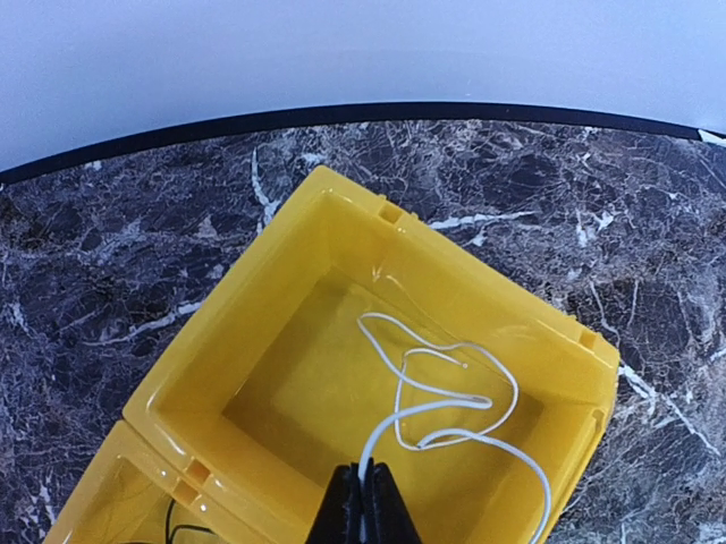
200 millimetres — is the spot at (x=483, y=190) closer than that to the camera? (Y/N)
N

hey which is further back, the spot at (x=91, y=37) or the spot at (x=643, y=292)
the spot at (x=643, y=292)

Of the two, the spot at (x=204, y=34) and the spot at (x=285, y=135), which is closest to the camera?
the spot at (x=204, y=34)

